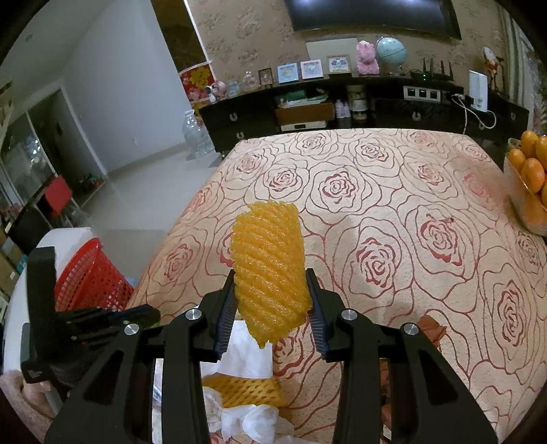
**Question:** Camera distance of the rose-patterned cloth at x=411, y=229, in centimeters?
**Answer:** 21.5

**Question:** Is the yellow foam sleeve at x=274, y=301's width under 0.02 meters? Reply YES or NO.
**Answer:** NO

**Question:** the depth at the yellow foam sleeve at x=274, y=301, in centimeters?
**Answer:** 9.6

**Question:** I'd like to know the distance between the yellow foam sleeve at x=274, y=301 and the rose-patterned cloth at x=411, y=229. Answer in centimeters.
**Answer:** 20.7

